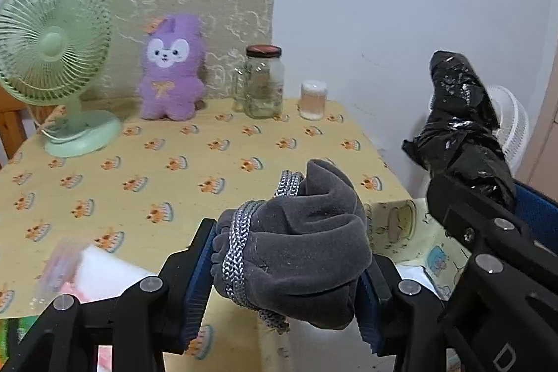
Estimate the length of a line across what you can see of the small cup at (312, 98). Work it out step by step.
True span ~ 8.2 cm
Opposite edges: (309, 119), (315, 80)
Span in pixels = sqrt((315 - 309)**2 + (119 - 80)**2) = 39 px
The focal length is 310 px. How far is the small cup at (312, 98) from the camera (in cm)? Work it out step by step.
Distance from the camera = focal length * true span / span in pixels = 310 * 8.2 / 39 = 65.2 cm
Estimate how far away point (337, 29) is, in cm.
67.3
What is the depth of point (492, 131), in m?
0.13
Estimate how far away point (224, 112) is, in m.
0.64
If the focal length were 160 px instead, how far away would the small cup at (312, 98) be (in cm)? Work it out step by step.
Distance from the camera = focal length * true span / span in pixels = 160 * 8.2 / 39 = 33.6 cm
